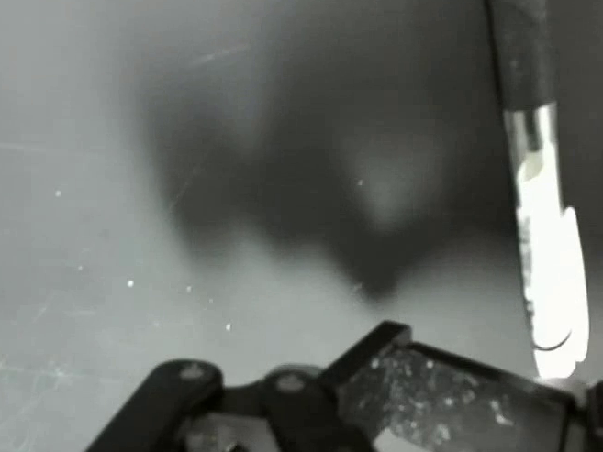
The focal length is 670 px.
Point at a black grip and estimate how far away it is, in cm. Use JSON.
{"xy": [517, 54], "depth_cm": 15.1}
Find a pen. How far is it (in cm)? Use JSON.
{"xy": [549, 253], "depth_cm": 17.2}
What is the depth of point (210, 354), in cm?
19.2
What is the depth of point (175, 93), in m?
0.16
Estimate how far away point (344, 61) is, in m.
0.15
